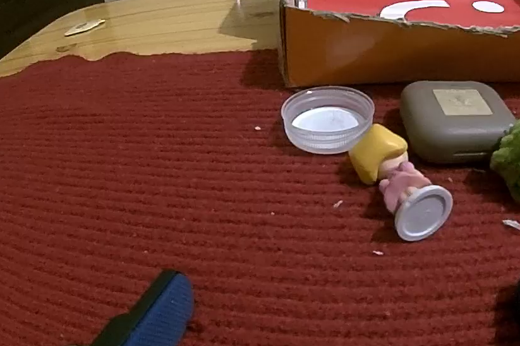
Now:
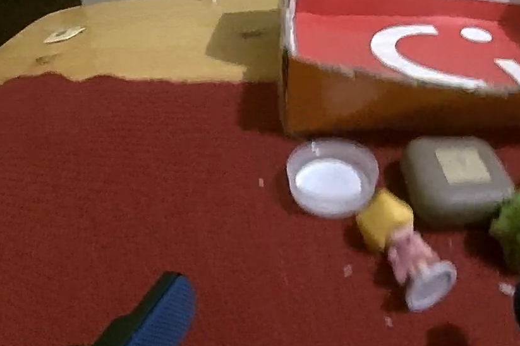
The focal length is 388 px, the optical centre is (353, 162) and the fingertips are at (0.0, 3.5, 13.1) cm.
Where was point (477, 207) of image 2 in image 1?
[477, 139]
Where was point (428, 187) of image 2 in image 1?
[424, 120]
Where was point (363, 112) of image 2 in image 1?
[362, 61]
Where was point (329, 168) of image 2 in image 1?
[327, 113]
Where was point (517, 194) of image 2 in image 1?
[518, 122]
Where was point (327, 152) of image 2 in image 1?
[324, 97]
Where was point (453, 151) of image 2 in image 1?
[452, 91]
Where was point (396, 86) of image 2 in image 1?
[390, 27]
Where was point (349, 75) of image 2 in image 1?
[343, 19]
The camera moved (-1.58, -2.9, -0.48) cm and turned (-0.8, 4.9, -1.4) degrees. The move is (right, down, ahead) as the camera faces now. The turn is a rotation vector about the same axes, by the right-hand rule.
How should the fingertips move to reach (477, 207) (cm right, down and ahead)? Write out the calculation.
In image 1: (477, 139)
Lens distortion: small
Corrected for the turn = (477, 139) rotated by (0.8, -4.9, 1.4) degrees = (442, 137)
Shift in y = 137 − 207 = -70 px
Pixels from centre = 137 − 162 = -25 px
Depth = (focal length × move down − pixels from centre × move ahead) ÷ shift = (388 × (-2.9) − (-25) × (-0.48)) ÷ (-70) = (-1125.2 − 12) ÷ (-70) = -1137.2 ÷ (-70) = 16.2 cm
Right of the camera ≈ 5.4 cm
Down from the camera ≈ 2.0 cm
From the fingertips = (right, down, depth) − fingertips = (5.4, 2.0, 16.2) − (0.0, 3.5, 13.1) = (5.4, -1.5, 3.1) cm
Between the fingers? no
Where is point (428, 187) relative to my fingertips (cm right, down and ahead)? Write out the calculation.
In image 1: (424, 120)
Lens distortion: small
Corrected for the turn = (424, 120) rotated by (0.8, -4.9, 1.4) degrees = (391, 116)
Shift in y = 116 − 187 = -71 px
Pixels from centre = 116 − 162 = -46 px
Depth = (focal length × move down − pixels from centre × move ahead) ÷ shift = (388 × (-2.9) − (-46) × (-0.48)) ÷ (-71) = (-1125.2 − 22.08) ÷ (-71) = -1147.28 ÷ (-71) = 16.2 cm
Right of the camera = (x − centre x) × depth ÷ focal length = (428 − 353) × 16.2 ÷ 388 = 3.1 cm
Down from the camera = (y − centre y) × depth ÷ focal length = (187 − 162) × 16.2 ÷ 388 = 1.0 cm
From the fingertips = (right, down, depth) − fingertips = (3.1, 1.0, 16.2) − (0.0, 3.5, 13.1) = (3.1, -2.5, 3.1) cm
Between the fingers? no
